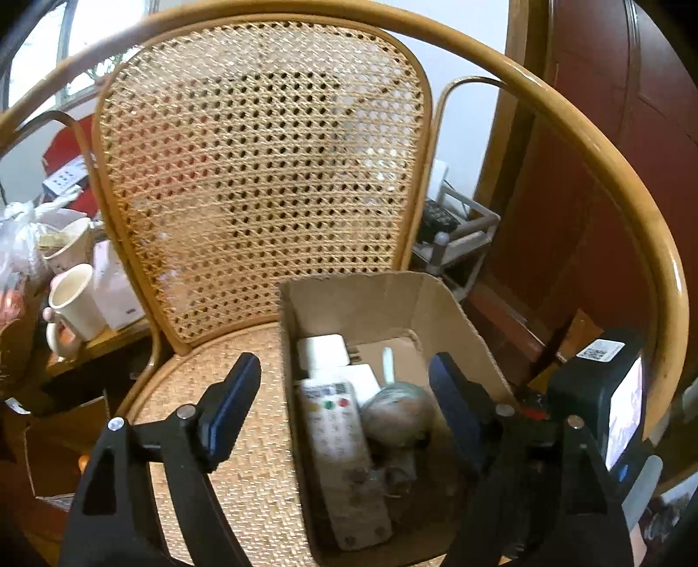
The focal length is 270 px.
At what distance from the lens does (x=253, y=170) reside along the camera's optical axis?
24.5 centimetres

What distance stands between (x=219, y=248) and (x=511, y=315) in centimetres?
114.4

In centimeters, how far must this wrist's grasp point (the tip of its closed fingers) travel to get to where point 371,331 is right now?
18.9

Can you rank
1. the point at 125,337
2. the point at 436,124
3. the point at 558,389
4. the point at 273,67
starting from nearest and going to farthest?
the point at 558,389 < the point at 273,67 < the point at 436,124 < the point at 125,337

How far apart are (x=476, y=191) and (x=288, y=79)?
2.659ft

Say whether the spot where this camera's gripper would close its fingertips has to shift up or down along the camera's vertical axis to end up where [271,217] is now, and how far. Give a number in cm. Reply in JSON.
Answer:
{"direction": "up", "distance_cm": 10.9}

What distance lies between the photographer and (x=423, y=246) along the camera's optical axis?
0.70m

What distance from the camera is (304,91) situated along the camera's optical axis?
22.3cm

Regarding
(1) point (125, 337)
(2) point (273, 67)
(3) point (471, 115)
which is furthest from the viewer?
(3) point (471, 115)

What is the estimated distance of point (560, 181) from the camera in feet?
2.15

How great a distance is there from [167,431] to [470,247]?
2.645 feet

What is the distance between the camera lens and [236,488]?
0.603 ft

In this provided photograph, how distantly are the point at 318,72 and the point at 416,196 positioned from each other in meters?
0.18

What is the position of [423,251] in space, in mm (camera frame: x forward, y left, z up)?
(681, -204, 89)

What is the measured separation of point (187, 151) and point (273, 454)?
0.31m

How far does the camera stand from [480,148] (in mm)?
735

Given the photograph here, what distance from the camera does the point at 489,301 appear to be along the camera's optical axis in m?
1.06

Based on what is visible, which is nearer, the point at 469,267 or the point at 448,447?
the point at 448,447

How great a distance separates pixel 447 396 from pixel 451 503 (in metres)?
0.20

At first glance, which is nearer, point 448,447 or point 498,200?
point 448,447

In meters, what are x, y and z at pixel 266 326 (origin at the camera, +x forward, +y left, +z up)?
(0.356, 0.108, -0.057)

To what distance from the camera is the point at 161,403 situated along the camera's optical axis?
0.24m

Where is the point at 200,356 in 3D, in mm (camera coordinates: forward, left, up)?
(304, 188, -92)

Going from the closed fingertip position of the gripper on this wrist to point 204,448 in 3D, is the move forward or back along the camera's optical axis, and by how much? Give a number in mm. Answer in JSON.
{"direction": "back", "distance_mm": 72}

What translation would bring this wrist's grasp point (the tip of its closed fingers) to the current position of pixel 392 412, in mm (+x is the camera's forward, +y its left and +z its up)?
(66, -38, -68)

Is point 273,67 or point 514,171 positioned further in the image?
point 514,171

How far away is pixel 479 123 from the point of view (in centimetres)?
69.1
